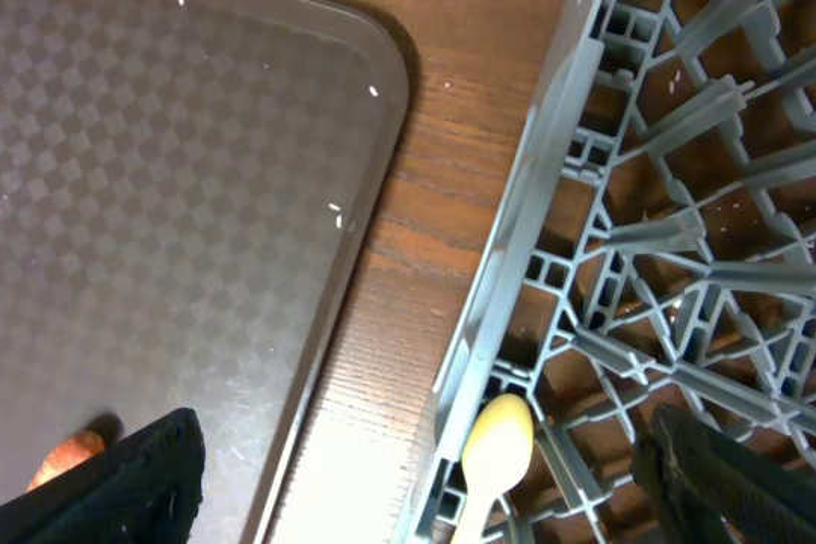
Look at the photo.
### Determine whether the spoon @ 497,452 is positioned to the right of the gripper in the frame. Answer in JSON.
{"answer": true}

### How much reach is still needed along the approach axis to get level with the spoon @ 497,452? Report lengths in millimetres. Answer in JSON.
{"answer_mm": 111}

